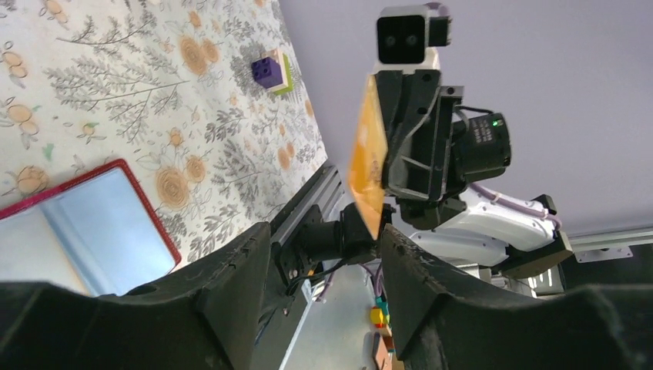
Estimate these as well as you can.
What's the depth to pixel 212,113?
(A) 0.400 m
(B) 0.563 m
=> (A) 0.400 m
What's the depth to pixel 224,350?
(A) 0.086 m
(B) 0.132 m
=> (A) 0.086 m
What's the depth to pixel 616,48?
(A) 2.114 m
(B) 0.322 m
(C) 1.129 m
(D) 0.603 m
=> (D) 0.603 m
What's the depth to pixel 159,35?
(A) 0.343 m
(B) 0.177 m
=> (A) 0.343 m
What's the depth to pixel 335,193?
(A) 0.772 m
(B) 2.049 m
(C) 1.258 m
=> (A) 0.772 m
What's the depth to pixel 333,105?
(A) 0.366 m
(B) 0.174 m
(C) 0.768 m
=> (C) 0.768 m
